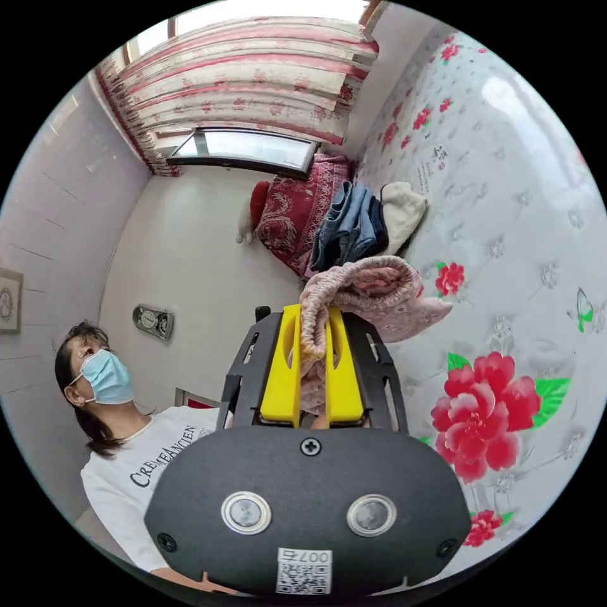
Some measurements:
Input: Looking at this photo, what's the depth of the surface at (x=424, y=276)? Answer in cm. Answer in a sentence.
Output: Its depth is about 39.0 centimetres.
Input: am i right that the surface at (x=451, y=236) is further from camera than the surface at (x=328, y=152)
Output: no
Input: So how far is the surface at (x=424, y=276) from the surface at (x=328, y=152)? Answer in cm. Tell me briefly.
Output: Approximately 156.1 centimetres.
Input: Need to know the nearer one: the surface at (x=294, y=183) or the surface at (x=398, y=239). Tell me briefly.
Output: The surface at (x=398, y=239), by the look of it.
Input: Tell me how far into the scene the surface at (x=348, y=219) sits, measured from the camera. Answer in cm. Answer in a sentence.
Output: It's roughly 49.8 centimetres from the lens.
